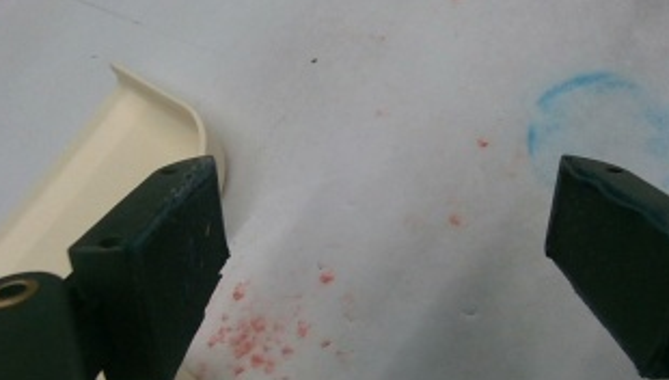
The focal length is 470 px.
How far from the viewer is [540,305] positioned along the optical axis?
0.127m

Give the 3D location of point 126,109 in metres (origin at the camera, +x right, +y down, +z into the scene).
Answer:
(-0.097, -0.038, 0.228)

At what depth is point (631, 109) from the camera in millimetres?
143

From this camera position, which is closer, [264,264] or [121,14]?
[264,264]

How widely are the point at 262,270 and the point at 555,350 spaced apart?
3.82 inches

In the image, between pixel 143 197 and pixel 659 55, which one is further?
pixel 659 55

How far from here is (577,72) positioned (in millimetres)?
156

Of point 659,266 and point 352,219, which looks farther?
point 352,219

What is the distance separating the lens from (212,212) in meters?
0.107

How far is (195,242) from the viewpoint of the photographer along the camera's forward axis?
97mm

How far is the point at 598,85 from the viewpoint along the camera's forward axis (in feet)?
0.496

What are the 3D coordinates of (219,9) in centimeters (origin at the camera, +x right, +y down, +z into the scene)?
(-5.8, -9.1, 24.6)

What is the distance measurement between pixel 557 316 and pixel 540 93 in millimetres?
76

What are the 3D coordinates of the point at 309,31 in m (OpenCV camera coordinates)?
(-0.011, -0.070, 0.213)

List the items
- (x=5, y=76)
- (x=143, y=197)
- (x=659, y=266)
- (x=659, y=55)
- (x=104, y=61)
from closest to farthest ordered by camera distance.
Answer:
1. (x=659, y=266)
2. (x=143, y=197)
3. (x=659, y=55)
4. (x=104, y=61)
5. (x=5, y=76)

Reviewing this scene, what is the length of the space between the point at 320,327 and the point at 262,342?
0.068ft

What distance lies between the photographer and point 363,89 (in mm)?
187

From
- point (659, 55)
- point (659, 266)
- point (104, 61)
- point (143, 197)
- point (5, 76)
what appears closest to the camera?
point (659, 266)

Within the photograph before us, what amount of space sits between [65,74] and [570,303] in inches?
10.79

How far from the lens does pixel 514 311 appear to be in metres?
0.129

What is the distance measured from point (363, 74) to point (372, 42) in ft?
0.055

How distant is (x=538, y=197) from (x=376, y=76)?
80 millimetres

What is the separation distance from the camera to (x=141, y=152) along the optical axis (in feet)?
0.700
